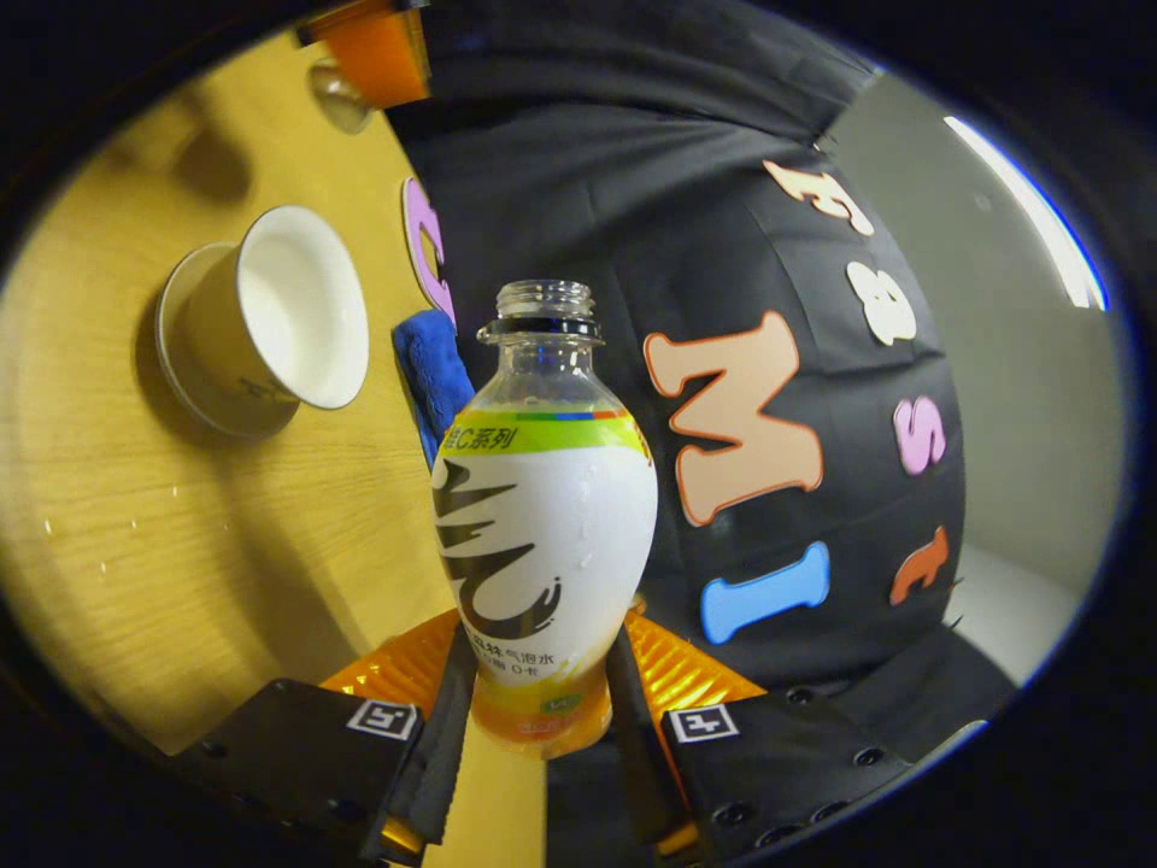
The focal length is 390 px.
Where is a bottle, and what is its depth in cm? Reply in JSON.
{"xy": [541, 471], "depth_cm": 8.2}
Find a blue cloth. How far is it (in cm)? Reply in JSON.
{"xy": [423, 335], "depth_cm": 40.0}
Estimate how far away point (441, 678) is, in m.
0.086
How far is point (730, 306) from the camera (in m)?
0.668
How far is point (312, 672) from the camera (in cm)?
14.8
